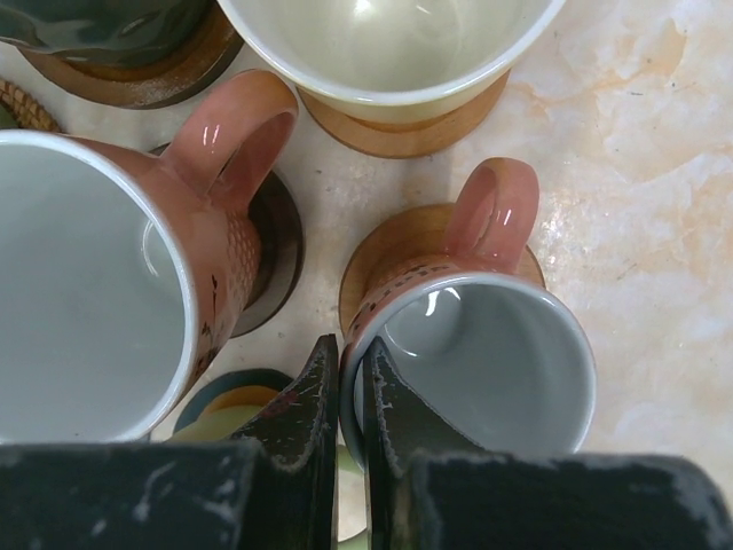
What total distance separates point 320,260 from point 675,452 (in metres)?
0.187

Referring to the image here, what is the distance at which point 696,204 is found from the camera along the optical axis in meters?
0.205

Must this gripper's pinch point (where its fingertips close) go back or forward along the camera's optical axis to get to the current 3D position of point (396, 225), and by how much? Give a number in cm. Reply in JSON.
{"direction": "forward", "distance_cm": 6.2}

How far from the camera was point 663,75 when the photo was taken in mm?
196

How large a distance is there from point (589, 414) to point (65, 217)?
0.537 ft

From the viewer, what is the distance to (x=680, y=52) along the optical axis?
0.637 ft

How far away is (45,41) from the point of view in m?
0.157

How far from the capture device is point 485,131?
20.6cm

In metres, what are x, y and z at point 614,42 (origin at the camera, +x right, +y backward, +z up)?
(0.099, -0.195, 0.092)

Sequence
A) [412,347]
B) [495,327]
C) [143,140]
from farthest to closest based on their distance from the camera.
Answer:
[143,140] > [412,347] > [495,327]

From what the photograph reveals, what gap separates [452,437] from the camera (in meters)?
0.078

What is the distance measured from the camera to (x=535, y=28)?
0.097 metres

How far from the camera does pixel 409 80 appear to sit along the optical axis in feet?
0.670

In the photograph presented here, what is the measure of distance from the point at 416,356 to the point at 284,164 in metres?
0.099

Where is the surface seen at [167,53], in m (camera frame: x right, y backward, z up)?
(-0.078, -0.195, 0.087)

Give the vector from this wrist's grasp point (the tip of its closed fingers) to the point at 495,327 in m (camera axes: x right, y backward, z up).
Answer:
(0.048, -0.022, 0.004)

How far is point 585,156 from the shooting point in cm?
20.5

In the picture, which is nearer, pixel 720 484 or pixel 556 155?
pixel 556 155

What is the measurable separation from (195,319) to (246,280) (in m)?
0.053

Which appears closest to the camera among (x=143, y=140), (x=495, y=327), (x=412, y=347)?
(x=495, y=327)

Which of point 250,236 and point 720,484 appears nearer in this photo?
point 250,236

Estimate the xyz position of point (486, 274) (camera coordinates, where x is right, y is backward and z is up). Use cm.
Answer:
(2.9, -11.8, 0.0)

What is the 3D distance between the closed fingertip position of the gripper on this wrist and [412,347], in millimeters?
51

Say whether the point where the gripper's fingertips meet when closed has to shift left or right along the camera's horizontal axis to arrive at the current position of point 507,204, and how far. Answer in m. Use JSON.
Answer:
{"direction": "right", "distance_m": 0.042}

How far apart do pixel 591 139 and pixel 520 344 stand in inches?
3.96

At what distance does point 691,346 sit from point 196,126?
21.9cm
